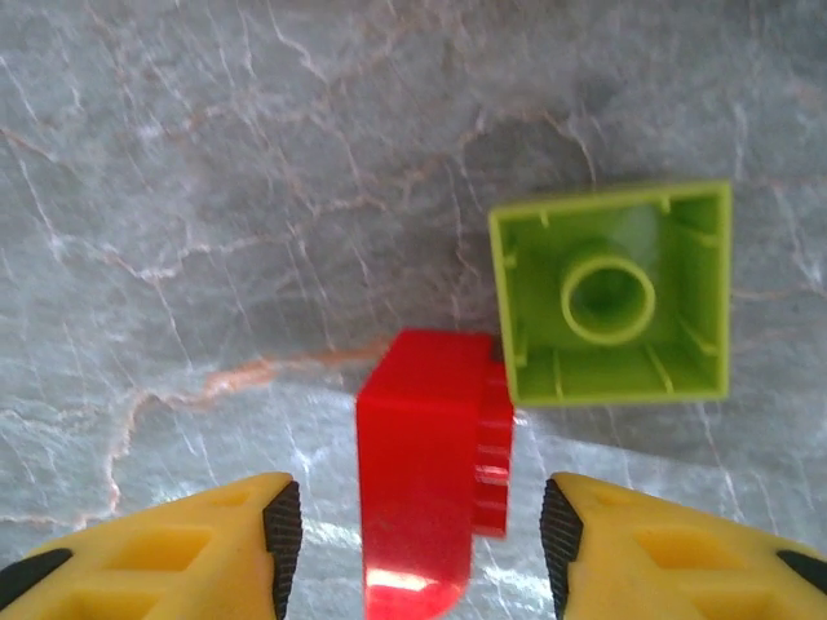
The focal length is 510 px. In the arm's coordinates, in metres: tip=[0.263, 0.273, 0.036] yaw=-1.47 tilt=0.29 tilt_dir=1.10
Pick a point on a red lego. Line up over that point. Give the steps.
Red lego: at (433, 485)
Going straight down, the gripper lands at: (420, 495)
Offset right in the picture: about 0.005 m
Offset up in the picture: about 0.012 m
Picture right, in the arm's axes = (cos(yaw), sin(yaw)) = (cos(-1.47), sin(-1.47)) = (0.101, -0.995)
Picture up, in the arm's axes = (-sin(yaw), cos(yaw)) = (0.995, 0.101)
Move = offset right * picture right + offset up * picture up = 0.005 * (0.101, -0.995) + 0.012 * (0.995, 0.101) = (0.012, -0.004) m
New position = tip + move = (0.263, 0.273) + (0.012, -0.004) = (0.275, 0.269) m
Distance to move = sqrt(0.012^2 + (-0.004)^2) = 0.013 m
Already lined up (within 0.02 m)? 0.013 < 0.02, so yes
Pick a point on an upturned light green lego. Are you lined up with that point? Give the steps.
Upturned light green lego: at (611, 293)
Going straight down, the gripper lands at: (420, 495)
Offset right in the picture: about 0.031 m
Offset up in the picture: about 0.038 m
Picture right, in the arm's axes = (cos(yaw), sin(yaw)) = (cos(-1.47), sin(-1.47)) = (0.101, -0.995)
Picture up, in the arm's axes = (-sin(yaw), cos(yaw)) = (0.995, 0.101)
Move = offset right * picture right + offset up * picture up = 0.031 * (0.101, -0.995) + 0.038 * (0.995, 0.101) = (0.041, -0.027) m
New position = tip + move = (0.263, 0.273) + (0.041, -0.027) = (0.304, 0.246) m
Distance to move = sqrt(0.041^2 + (-0.027)^2) = 0.049 m
Lined up (within 0.02 m)? 0.049 >= 0.02, so no
